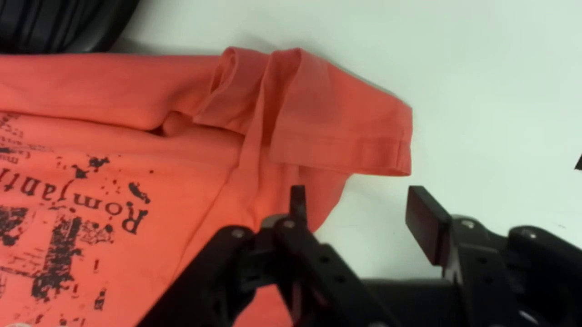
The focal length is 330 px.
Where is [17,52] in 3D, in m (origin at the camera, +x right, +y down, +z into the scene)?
(-0.165, -0.067, 0.200)

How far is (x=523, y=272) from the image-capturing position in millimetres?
114

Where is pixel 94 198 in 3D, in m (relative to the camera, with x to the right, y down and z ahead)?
(-0.130, 0.022, 0.220)

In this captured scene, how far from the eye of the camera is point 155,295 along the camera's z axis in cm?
24.2

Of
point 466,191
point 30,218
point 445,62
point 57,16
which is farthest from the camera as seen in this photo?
point 466,191

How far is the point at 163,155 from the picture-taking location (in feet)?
0.715

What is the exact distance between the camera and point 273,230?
124 millimetres

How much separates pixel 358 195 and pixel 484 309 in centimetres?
18.2

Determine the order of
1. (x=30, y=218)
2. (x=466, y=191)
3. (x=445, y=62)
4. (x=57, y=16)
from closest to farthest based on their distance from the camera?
(x=57, y=16), (x=30, y=218), (x=445, y=62), (x=466, y=191)

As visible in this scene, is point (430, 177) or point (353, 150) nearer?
point (353, 150)

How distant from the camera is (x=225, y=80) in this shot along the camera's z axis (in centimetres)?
19.9

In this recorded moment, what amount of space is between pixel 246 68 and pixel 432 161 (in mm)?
161

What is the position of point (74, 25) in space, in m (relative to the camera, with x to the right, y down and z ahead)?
(-0.130, -0.083, 0.200)

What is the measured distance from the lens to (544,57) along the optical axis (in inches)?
10.16

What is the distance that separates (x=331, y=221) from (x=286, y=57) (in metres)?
0.127

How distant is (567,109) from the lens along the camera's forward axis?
27.2cm

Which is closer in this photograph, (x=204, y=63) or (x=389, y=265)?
(x=204, y=63)

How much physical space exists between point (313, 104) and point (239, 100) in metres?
0.046

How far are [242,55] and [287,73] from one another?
29 mm

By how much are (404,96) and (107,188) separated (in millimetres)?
217

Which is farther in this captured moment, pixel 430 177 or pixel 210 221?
pixel 430 177

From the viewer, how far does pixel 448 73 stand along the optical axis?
9.78 inches

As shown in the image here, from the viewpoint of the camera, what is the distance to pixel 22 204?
214 millimetres
